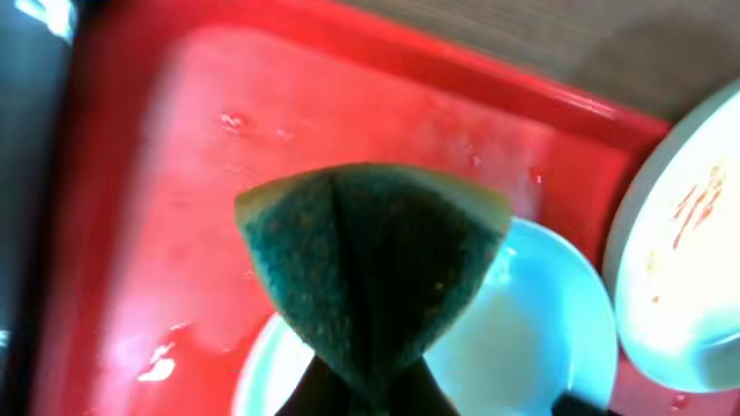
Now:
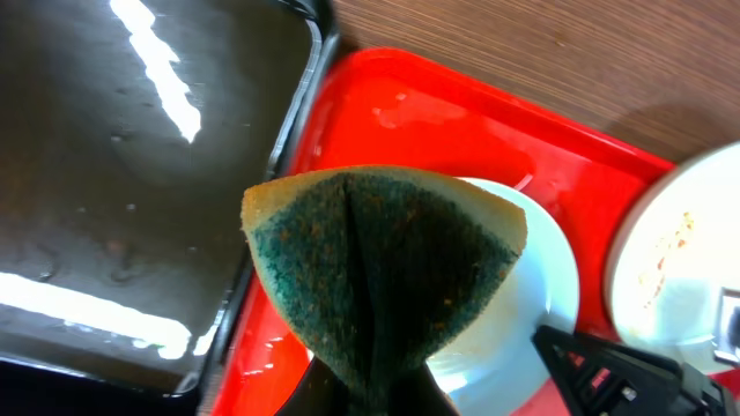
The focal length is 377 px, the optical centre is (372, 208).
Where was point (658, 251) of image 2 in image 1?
[654, 246]
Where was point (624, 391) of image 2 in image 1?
out of view
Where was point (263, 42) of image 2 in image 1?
out of view
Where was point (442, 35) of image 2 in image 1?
out of view
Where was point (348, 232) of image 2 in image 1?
on the gripper
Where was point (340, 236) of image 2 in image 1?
on the gripper
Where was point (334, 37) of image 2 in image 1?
out of view
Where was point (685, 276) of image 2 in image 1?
[688, 275]
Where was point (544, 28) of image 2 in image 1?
out of view
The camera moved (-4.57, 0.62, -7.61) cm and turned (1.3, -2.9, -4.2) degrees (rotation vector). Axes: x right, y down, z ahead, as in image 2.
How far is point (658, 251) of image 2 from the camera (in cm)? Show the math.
In image 1: (654, 246)
Lens distortion: small
Corrected for the turn = (654, 246) rotated by (-1.3, 2.9, 4.2) degrees = (682, 279)
Parallax in y = 279 − 251 = 28 px
Pixels from centre = 279 − 208 = 71 px
Depth = (focal length × move down − pixels from centre × move ahead) / parallax = (377 × 0.62 − 71 × (-7.61)) / 28 = (233.74 − (-540.31)) / 28 = 774.05 / 28 = 27.6 cm
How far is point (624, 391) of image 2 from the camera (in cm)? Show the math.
In image 1: out of view, so can't triangulate
Estimated depth ≈ 22.3 cm
